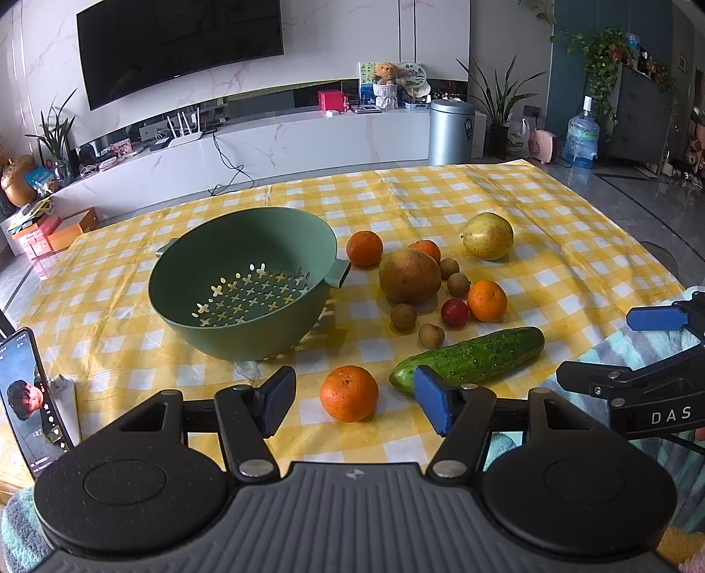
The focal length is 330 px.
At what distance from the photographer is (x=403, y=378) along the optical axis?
0.27 meters

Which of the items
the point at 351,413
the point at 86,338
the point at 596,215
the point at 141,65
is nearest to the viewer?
the point at 351,413

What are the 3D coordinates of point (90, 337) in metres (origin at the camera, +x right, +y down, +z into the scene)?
(-0.355, 0.057, 0.336)

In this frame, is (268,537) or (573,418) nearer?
(268,537)

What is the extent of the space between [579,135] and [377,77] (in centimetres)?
159.6

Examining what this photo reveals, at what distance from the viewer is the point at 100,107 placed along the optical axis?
1331 mm

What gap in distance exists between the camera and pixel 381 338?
331 millimetres

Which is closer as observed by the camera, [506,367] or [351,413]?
[351,413]

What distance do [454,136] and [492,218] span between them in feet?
4.67

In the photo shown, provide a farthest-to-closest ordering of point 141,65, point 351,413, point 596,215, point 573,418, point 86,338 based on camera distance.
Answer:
point 141,65 → point 596,215 → point 86,338 → point 351,413 → point 573,418

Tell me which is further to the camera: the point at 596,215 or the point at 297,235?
the point at 596,215

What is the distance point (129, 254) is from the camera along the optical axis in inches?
19.06

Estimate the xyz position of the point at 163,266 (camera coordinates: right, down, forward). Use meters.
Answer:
(-0.210, -0.031, 0.320)

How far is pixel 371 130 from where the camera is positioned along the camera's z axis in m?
1.70

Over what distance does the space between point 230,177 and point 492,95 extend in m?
1.80

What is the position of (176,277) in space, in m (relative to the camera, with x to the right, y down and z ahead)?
(-0.202, -0.019, 0.335)

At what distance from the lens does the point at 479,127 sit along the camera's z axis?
176.9cm

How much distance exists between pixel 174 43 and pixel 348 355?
6.381ft

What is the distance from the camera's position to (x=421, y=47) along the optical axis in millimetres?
1609

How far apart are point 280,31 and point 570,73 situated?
7.346ft

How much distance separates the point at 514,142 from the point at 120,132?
8.653 ft

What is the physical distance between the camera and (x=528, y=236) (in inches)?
17.85

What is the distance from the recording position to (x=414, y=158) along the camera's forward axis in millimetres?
1856
